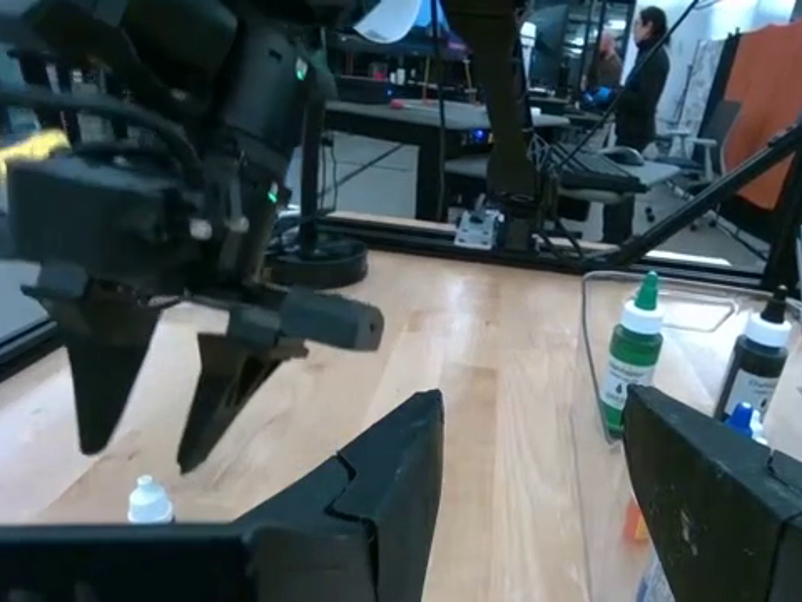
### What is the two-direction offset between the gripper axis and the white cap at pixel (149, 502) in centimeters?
left 16.1 and down 11.2

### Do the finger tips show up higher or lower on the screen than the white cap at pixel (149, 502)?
higher

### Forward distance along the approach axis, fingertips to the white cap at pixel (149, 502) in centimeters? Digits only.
10.3

